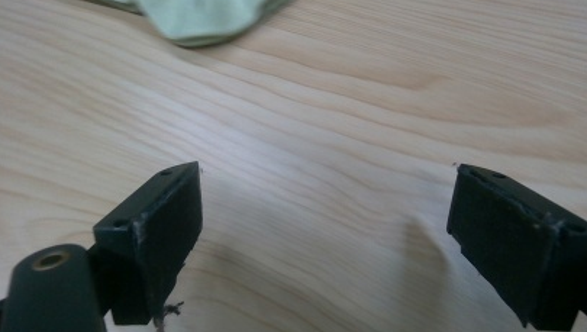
As for the sock at (197, 15) and the spot at pixel (334, 228), the farther away is the sock at (197, 15).
Out of the spot at pixel (87, 257) and the spot at pixel (544, 177), the one further from the camera is the spot at pixel (544, 177).
From the lens, the spot at pixel (432, 93) is about 0.141 metres away.
Given the spot at pixel (354, 16) and the spot at pixel (29, 139), the farther one from the lens is the spot at pixel (354, 16).
From the lens, the spot at pixel (287, 245) is about 0.110 metres away.
